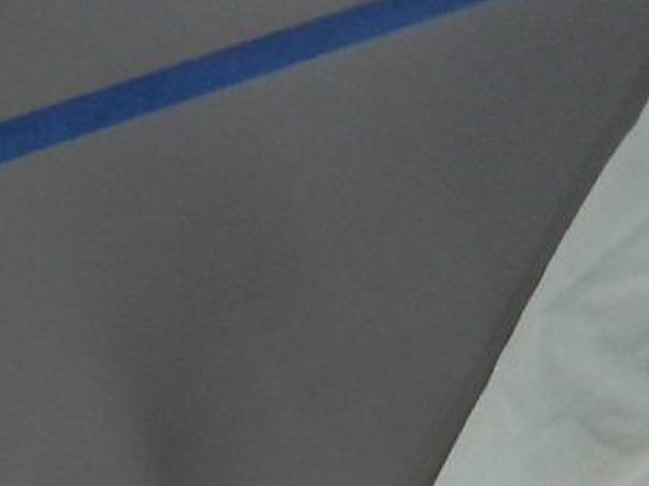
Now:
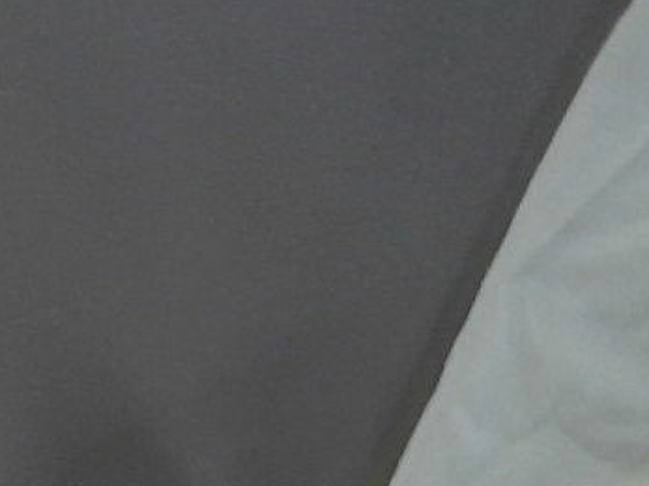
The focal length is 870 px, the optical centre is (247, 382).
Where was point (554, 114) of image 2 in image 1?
[577, 198]
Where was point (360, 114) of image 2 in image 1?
[439, 192]
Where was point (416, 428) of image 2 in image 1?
[471, 413]
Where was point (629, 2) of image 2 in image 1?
[634, 121]
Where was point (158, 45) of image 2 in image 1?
[303, 139]
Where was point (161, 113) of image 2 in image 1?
[303, 184]
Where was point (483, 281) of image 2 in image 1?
[523, 312]
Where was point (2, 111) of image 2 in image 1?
[198, 179]
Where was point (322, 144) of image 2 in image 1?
[412, 211]
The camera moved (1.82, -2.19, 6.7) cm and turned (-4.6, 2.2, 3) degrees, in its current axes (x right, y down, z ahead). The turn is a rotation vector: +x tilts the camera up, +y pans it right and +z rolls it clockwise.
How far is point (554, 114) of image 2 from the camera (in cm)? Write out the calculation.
In image 1: (577, 198)
Lens distortion: small
Without the rotation = (577, 198) rotated by (4.6, -2.2, -3) degrees = (534, 110)
Shift in x = 534 - 554 = -20 px
Pixels from centre = 534 - 247 = 287 px
Depth = (focal length × move right - pixels from centre × move ahead) / shift = (870 × 1.82 - 287 × 6.7) / (-20) = (1583.4 - 1922.9) / (-20) = -339.5 / (-20) = 17.0 cm
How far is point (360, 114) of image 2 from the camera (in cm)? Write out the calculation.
In image 1: (439, 192)
Lens distortion: small
Without the rotation = (439, 192) rotated by (4.6, -2.2, -3) degrees = (396, 110)
Shift in x = 396 - 360 = 36 px
Pixels from centre = 396 - 247 = 149 px
Depth = (focal length × move right - pixels from centre × move ahead) / shift = (870 × 1.82 - 149 × 6.7) / 36 = (1583.4 - 998.3) / 36 = 585.1 / 36 = 16.3 cm
